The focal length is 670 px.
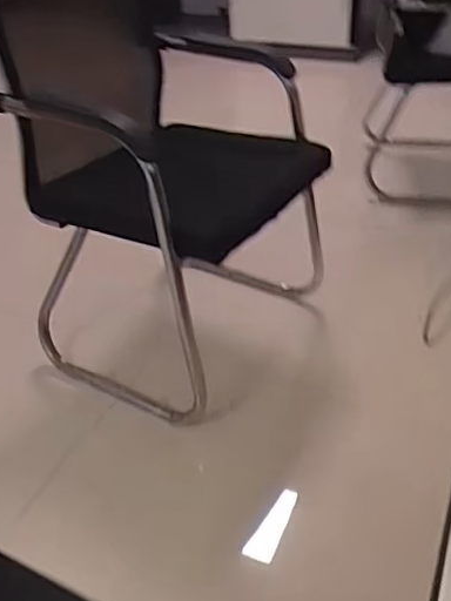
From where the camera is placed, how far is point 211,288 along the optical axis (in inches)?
76.50

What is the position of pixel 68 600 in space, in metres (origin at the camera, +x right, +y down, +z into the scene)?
(-0.090, 0.173, 0.401)

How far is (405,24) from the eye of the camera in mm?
2298

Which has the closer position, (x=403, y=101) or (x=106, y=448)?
(x=106, y=448)

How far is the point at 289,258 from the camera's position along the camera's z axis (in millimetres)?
1818

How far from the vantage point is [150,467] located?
1818 millimetres

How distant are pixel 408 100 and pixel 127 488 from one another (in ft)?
5.138

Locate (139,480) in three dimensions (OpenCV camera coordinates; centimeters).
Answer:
(-22.9, 47.6, 181.7)

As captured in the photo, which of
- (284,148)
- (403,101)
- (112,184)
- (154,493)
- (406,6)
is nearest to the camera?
(112,184)

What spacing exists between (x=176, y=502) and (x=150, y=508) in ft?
0.233

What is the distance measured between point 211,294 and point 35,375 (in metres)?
0.537

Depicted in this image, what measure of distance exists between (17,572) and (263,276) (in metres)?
1.517

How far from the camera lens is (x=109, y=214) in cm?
134.2

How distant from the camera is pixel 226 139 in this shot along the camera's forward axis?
1593 millimetres

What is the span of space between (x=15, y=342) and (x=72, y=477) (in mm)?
395

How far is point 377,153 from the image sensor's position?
2.745 metres

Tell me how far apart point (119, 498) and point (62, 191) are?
2.871 feet

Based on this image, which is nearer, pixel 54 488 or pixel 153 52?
pixel 54 488

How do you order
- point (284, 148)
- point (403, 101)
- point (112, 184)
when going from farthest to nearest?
point (403, 101) > point (284, 148) > point (112, 184)

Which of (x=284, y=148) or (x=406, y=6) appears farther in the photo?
(x=406, y=6)

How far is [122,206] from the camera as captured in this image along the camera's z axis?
4.383 ft

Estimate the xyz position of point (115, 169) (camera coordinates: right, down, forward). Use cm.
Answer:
(-22.7, -27.1, 137.0)

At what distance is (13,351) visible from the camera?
1.870 meters
